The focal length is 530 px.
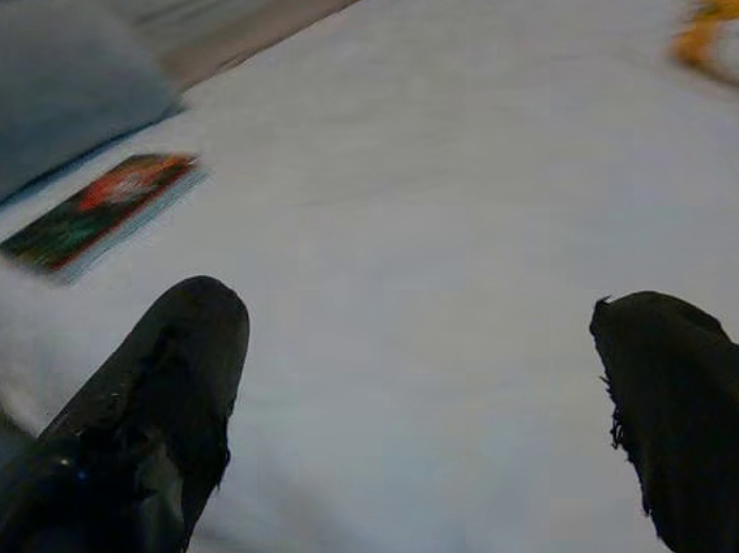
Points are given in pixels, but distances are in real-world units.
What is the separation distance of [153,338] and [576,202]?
38.8 centimetres

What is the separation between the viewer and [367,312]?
1.228 feet

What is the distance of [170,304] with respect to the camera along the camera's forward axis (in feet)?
0.289

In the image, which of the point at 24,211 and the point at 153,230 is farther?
the point at 24,211

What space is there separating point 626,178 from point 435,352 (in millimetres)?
221

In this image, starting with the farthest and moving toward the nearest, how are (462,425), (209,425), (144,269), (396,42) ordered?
(396,42) > (144,269) > (462,425) > (209,425)

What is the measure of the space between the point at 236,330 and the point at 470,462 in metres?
0.211

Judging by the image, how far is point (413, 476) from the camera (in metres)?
0.281

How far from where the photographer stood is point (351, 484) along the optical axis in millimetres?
291

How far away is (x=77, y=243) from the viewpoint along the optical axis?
540mm

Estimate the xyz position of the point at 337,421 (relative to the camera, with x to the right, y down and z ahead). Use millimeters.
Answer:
(-19, 86, 317)

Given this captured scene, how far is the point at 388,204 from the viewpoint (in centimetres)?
47.2

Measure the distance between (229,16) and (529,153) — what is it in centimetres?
78.1

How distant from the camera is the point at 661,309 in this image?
8.6cm

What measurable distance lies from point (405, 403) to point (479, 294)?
0.096 m

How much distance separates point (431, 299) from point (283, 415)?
124 millimetres

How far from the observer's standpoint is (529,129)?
1.689ft

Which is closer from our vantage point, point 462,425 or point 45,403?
point 462,425

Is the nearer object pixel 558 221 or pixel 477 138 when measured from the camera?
pixel 558 221

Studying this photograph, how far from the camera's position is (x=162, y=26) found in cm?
94.1

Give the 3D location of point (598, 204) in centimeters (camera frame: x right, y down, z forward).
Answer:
(17.5, -5.5, 39.9)

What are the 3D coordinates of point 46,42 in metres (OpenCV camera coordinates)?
(-0.490, -0.356, 0.806)

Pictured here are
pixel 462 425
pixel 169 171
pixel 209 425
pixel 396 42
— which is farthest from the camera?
pixel 396 42
